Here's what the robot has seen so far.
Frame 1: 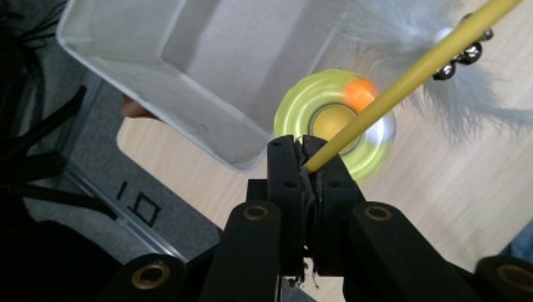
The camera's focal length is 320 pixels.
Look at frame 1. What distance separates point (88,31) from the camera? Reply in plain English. The camera is 39cm from point (88,31).
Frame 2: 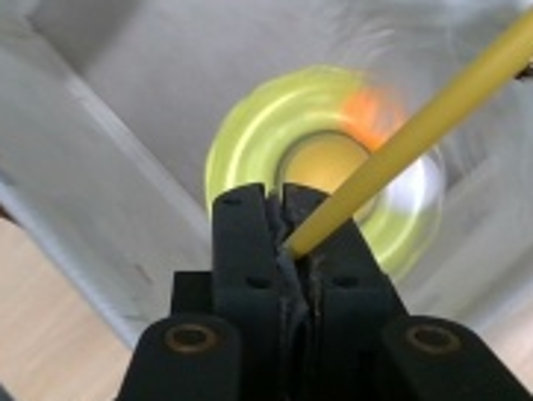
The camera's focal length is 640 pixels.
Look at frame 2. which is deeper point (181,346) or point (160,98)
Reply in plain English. I think point (160,98).
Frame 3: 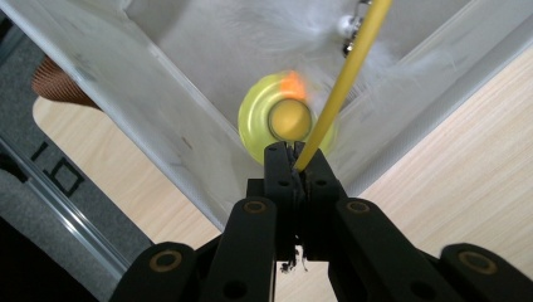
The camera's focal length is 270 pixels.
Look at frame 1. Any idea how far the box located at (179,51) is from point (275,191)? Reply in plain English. It comes to 49cm.
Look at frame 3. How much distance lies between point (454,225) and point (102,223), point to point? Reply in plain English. Somewhere around 114cm.
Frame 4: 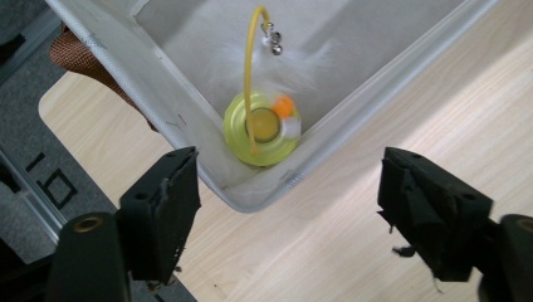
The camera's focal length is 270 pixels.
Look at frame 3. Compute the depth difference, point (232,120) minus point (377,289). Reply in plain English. Something like 28cm.
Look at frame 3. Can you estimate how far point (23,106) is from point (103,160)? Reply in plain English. Estimated: 97cm.
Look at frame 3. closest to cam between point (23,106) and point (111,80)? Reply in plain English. point (111,80)
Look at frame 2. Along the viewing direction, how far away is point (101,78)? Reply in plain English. Around 40cm.
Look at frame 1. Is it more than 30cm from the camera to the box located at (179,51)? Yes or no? Yes
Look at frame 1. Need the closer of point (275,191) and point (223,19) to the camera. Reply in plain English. That would be point (275,191).
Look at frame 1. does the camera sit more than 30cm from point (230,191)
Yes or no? Yes
